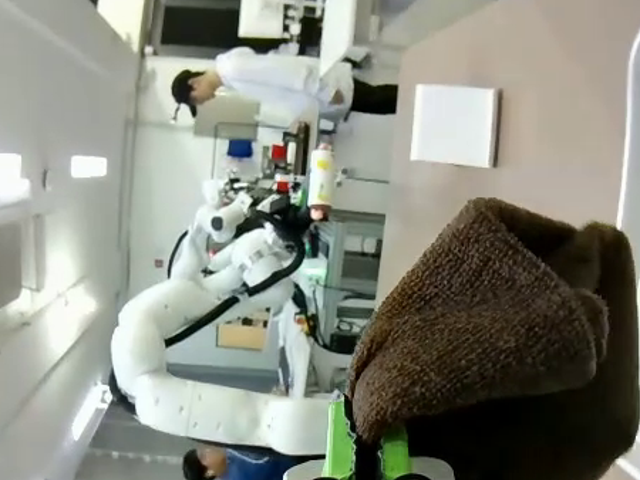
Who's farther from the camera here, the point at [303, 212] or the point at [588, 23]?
point at [303, 212]
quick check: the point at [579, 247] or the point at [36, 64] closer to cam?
point at [579, 247]
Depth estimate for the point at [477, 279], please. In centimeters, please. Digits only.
12.3
